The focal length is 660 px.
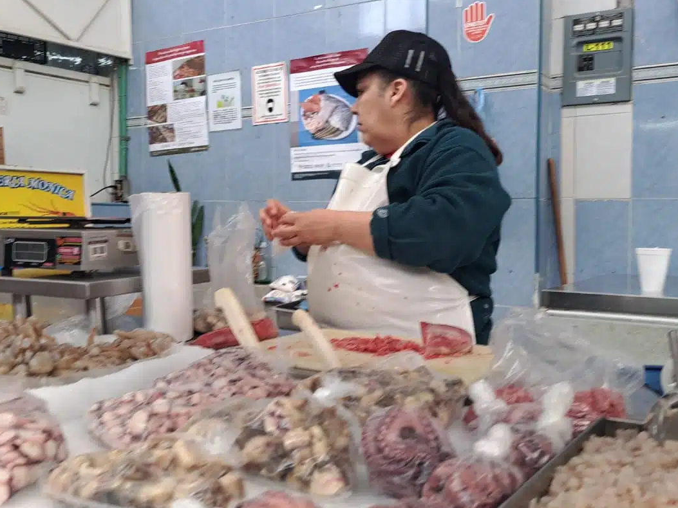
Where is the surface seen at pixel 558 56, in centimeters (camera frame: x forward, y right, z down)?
(318, 105, -95)

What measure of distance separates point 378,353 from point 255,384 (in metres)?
0.42

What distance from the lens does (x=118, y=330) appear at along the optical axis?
1.52 metres

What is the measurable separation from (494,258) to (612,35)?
1.74 metres

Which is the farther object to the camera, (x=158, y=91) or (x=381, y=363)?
(x=158, y=91)

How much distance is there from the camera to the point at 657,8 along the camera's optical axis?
2.96 meters

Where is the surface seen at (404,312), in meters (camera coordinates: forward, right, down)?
(1.70, 0.17, 0.15)

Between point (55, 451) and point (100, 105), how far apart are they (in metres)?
4.06

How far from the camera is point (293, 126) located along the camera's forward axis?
388 centimetres

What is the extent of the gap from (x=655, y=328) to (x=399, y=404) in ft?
7.06

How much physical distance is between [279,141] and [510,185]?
1.46 m

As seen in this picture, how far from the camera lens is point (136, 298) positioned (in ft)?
6.34

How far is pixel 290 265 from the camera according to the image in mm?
3994

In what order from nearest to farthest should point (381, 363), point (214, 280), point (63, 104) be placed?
point (381, 363), point (214, 280), point (63, 104)

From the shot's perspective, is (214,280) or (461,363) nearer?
(461,363)

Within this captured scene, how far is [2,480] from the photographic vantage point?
0.71 metres

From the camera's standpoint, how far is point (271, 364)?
43.4 inches

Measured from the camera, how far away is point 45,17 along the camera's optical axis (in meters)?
3.88

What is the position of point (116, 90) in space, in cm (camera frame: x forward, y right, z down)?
(453, -154, -113)

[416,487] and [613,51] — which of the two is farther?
[613,51]

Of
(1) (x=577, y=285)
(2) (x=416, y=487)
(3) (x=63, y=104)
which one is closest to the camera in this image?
(2) (x=416, y=487)

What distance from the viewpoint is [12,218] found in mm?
2180

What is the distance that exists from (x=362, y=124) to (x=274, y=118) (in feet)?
7.05
